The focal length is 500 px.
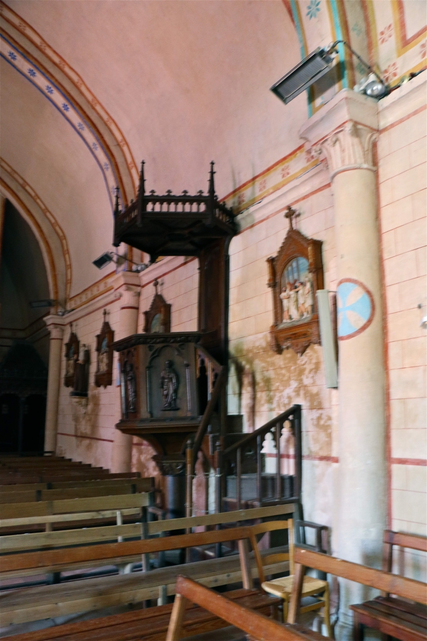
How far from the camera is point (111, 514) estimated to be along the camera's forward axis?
3.91 m

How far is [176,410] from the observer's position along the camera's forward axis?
5.58 meters

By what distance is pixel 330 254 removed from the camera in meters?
4.82

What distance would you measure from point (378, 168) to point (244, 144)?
2.51 meters

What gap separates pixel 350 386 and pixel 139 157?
238 inches

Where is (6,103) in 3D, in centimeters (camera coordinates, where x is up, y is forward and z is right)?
(411, 954, -392)

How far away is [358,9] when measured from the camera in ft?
14.7

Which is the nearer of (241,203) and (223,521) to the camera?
(223,521)

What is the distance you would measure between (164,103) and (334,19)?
11.2 feet

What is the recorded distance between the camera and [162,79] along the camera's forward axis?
716 centimetres

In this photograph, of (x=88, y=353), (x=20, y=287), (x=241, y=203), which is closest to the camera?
(x=241, y=203)

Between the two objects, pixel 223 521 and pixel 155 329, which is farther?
pixel 155 329

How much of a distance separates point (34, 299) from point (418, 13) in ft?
43.5

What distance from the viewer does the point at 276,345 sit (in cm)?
522

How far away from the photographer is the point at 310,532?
4418 mm

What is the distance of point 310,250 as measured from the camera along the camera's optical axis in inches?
193

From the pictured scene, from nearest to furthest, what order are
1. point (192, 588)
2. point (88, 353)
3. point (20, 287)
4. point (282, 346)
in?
point (192, 588)
point (282, 346)
point (88, 353)
point (20, 287)

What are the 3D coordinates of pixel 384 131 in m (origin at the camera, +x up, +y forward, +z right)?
(1.59, 4.24, 1.44)

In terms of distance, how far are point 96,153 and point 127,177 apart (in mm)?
815

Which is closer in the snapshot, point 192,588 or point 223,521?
point 192,588

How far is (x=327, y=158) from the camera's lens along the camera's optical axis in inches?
173

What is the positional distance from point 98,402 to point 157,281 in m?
3.02

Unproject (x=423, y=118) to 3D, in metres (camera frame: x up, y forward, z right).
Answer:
(1.57, 3.90, 1.63)
